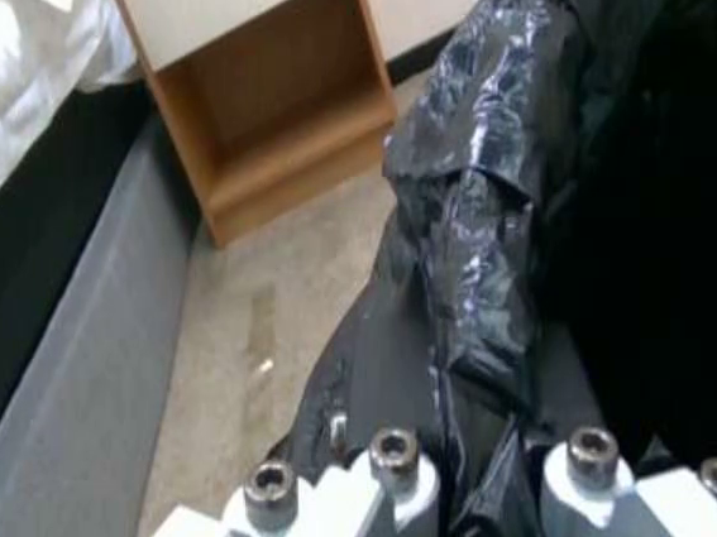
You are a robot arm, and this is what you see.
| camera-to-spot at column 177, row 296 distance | 42.7 inches |
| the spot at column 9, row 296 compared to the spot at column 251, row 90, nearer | the spot at column 9, row 296 |
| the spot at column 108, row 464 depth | 28.1 inches |
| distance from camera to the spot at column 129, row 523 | 28.3 inches |
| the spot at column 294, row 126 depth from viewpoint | 51.3 inches |
